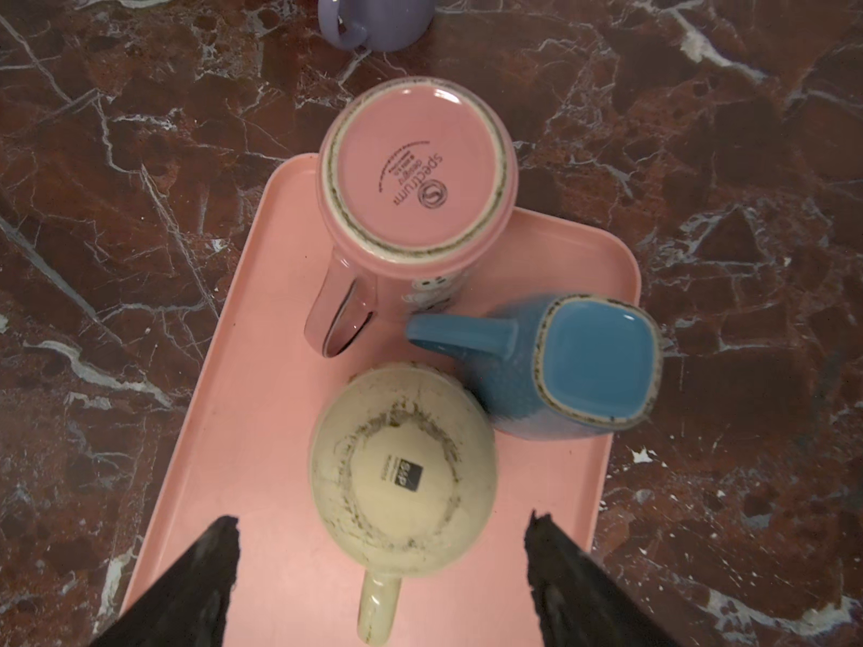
With x increasing to the right across the image, is the x-coordinate of the purple mug @ (386,25) greater than that of the blue mug @ (562,358)?
Options: yes | no
Answer:
no
In OpenGL-style texture coordinates with v = 0 at the bottom of the image, which has the greater v, the blue mug @ (562,358) or the purple mug @ (386,25)?
Options: the purple mug | the blue mug
Answer:
the purple mug
In a 180-degree rotated copy of this photo, is the gripper to the right of the blue mug @ (562,358)?
Options: yes | no
Answer:
yes
If they were matching objects, which would take up more pixels in this wrist-camera shot, the blue mug @ (562,358) or the purple mug @ (386,25)?
Options: the blue mug | the purple mug
Answer:
the blue mug
